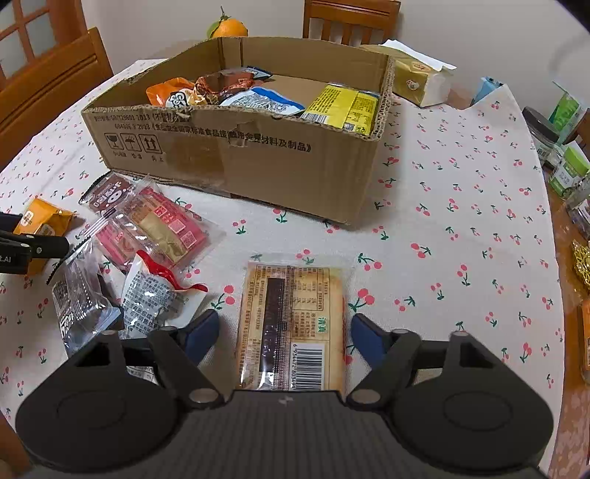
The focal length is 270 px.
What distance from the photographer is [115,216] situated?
0.576ft

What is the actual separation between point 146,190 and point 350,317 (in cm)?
17.3

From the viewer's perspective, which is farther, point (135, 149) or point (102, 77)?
point (102, 77)

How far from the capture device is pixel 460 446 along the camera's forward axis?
1.36 inches

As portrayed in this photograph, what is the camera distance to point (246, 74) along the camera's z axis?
270mm

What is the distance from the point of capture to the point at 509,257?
18.9cm

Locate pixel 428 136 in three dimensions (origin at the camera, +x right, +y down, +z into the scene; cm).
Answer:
(17.1, -14.1, 27.9)

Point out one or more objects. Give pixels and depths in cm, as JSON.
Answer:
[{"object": "tissue pack", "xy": [420, 79], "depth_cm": 29.0}, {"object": "tan biscuit pack", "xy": [293, 324], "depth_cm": 13.0}]

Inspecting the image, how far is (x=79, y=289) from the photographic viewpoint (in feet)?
0.467

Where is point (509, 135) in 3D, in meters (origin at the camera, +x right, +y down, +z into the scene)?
(0.315, -0.167, 0.265)

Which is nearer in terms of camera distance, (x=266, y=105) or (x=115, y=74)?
(x=266, y=105)

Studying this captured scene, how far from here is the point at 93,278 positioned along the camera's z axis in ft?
0.495

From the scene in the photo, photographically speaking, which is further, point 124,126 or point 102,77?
point 102,77

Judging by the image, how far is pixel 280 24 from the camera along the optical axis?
91.5 cm

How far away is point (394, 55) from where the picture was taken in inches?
12.01

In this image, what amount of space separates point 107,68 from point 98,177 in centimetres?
45.0

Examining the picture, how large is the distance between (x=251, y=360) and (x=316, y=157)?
0.115 meters

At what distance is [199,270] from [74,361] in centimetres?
12.1
